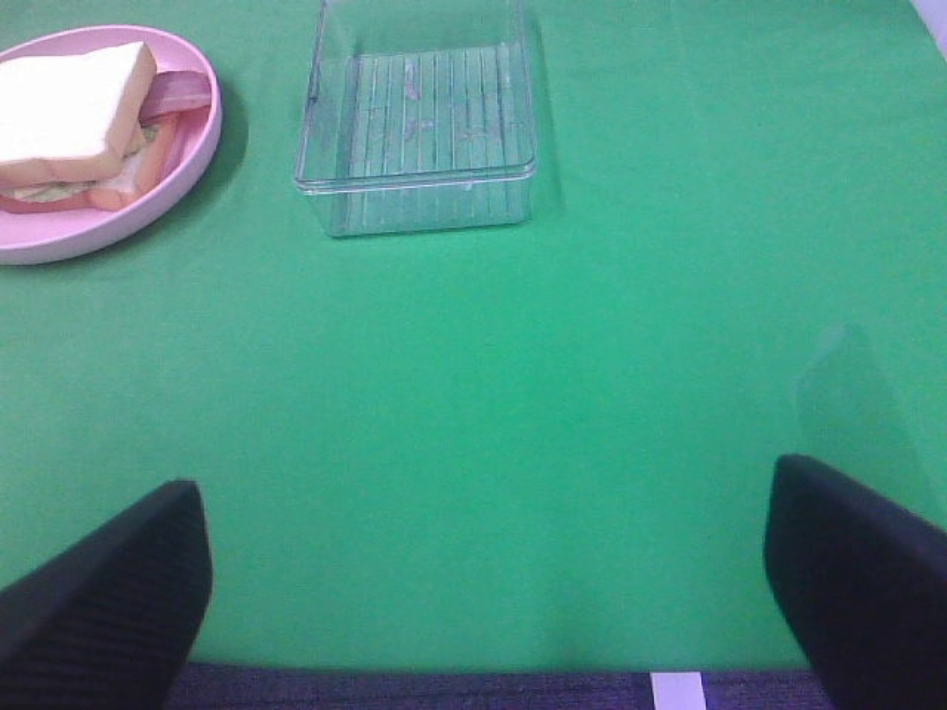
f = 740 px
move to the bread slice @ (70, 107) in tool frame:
Left by 9.3 in, up by 1.4 in and forward by 14.7 in.
